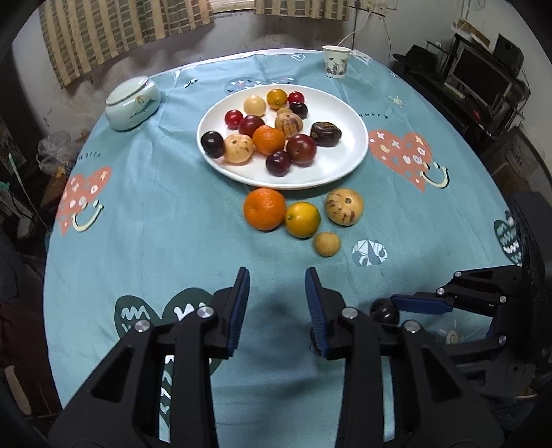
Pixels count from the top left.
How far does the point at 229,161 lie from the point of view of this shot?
27.5 cm
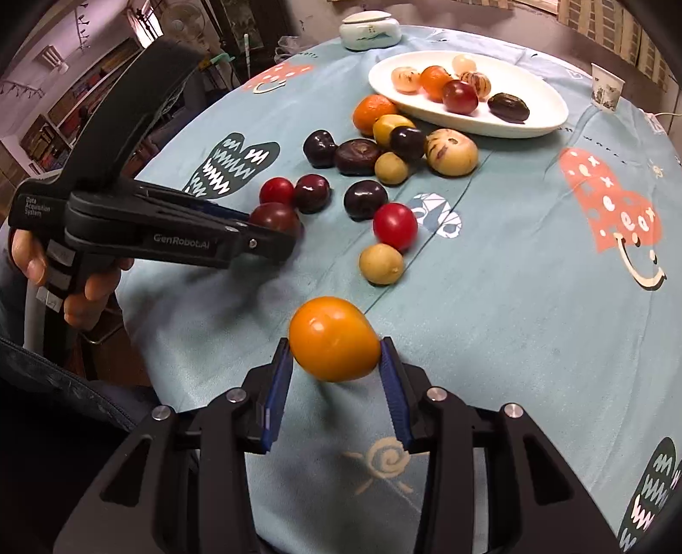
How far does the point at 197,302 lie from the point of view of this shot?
19.2 cm
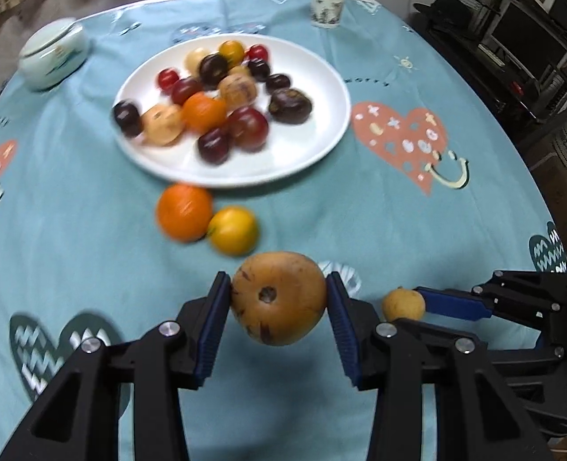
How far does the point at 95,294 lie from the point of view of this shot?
18.0 cm
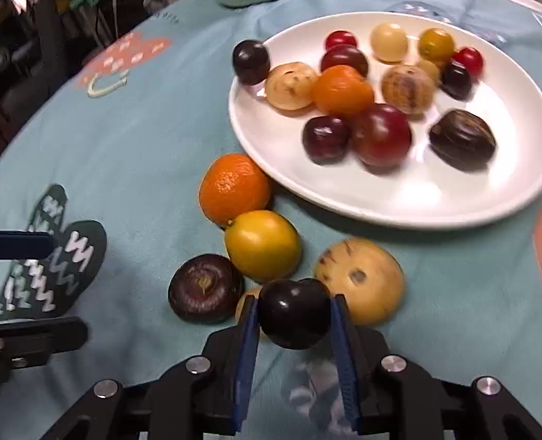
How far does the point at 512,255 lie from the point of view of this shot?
15.1 cm
